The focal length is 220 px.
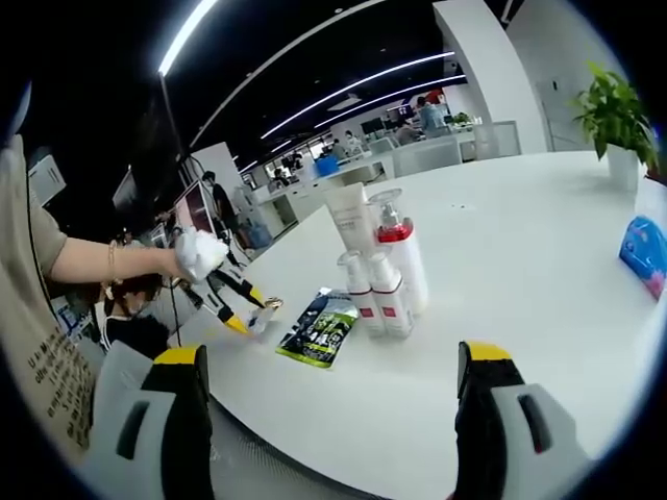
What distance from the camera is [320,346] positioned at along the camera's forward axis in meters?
0.291

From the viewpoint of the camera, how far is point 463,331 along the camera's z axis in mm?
211

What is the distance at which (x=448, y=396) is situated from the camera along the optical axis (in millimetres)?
153

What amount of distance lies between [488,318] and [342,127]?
229.65 inches

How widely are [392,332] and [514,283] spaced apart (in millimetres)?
188

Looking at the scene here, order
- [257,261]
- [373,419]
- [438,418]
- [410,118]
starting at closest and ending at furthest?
[438,418] < [373,419] < [257,261] < [410,118]

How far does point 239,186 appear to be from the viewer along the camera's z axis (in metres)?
3.950

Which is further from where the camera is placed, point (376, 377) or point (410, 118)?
point (410, 118)

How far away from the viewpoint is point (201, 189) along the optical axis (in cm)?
64.4

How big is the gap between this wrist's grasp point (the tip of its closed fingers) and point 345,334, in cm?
17.8

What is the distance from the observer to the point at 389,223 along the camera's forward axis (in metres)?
0.231

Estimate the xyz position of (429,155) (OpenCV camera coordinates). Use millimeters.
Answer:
(531, -508, 1027)

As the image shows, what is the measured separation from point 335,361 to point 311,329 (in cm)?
8.3

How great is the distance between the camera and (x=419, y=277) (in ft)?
0.807

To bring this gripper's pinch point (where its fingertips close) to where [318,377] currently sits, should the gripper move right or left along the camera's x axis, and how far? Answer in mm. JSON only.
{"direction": "left", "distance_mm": 28}

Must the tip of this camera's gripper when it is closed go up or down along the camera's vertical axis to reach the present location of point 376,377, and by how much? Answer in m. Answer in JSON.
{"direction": "down", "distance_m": 0.089}

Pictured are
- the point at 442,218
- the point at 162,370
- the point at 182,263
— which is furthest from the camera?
the point at 442,218

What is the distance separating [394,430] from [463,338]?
12.8 centimetres

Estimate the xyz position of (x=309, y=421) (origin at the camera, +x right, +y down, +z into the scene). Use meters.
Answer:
(-0.025, 0.191, 0.187)

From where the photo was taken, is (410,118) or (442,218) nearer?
(442,218)

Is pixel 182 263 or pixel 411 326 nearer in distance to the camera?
pixel 411 326

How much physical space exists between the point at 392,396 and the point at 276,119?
5333mm

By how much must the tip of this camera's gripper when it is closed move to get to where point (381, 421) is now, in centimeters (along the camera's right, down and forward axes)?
(3.8, 11.3, 3.3)

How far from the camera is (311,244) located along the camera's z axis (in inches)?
27.40

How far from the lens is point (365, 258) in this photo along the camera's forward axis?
0.755ft

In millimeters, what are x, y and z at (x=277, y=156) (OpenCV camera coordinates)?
(-1366, -2336, 5072)

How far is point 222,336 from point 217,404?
0.187m
